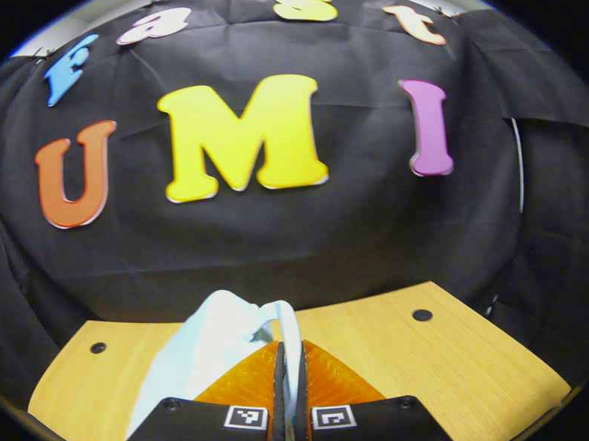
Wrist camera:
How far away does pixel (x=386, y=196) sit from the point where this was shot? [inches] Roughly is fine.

I'd estimate 20 inches.

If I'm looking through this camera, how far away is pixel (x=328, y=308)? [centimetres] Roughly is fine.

Around 53 centimetres.

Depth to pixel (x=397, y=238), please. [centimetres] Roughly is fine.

Pixel (x=397, y=238) sits about 54 centimetres away.

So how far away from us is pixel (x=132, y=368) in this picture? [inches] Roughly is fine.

Pixel (x=132, y=368) sits about 13 inches away.

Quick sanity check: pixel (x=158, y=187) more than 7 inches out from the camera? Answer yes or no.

Yes

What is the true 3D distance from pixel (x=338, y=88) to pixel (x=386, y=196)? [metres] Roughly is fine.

Around 0.31 metres.

